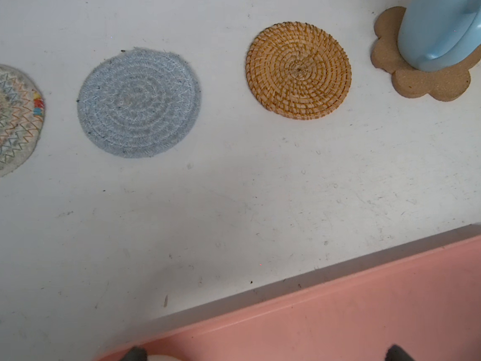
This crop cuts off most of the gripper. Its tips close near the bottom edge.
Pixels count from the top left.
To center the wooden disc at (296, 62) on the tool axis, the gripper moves 1.4 in to the right and 2.9 in up.
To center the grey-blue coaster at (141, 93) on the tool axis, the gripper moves 4.4 in to the left and 2.0 in up.
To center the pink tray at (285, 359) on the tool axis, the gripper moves 0.7 in to the right and 4.4 in down.
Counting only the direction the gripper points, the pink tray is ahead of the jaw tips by 3.0 in.
